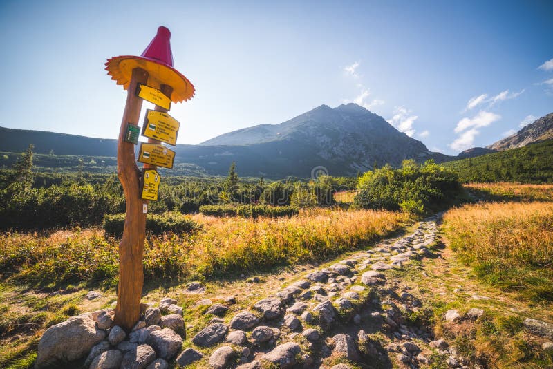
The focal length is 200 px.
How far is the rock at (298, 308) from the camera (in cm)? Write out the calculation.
Edges: (288, 312), (303, 301)
True size: about 31.9 cm
Size in the image = sqrt((303 - 288)^2 + (312 - 301)^2) = 19 px
Depth = focal length * true size / size in the image = 200 * 31.9 / 19 = 335.8 cm
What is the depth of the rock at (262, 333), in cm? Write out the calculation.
Edges: (251, 334), (274, 334)
True size: about 32.8 cm
Size in the image = 274 - 251 = 23 px
Depth = focal length * true size / size in the image = 200 * 32.8 / 23 = 285.2 cm
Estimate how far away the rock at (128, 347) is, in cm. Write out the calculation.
Edges: (119, 349), (136, 342)
True size: about 24.2 cm
Size in the image = sqrt((136 - 119)^2 + (349 - 342)^2) = 18 px
Depth = focal length * true size / size in the image = 200 * 24.2 / 18 = 268.9 cm
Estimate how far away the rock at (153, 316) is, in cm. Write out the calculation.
Edges: (152, 307), (152, 325)
True size: about 27.2 cm
Size in the image = 325 - 307 = 18 px
Depth = focal length * true size / size in the image = 200 * 27.2 / 18 = 302.2 cm
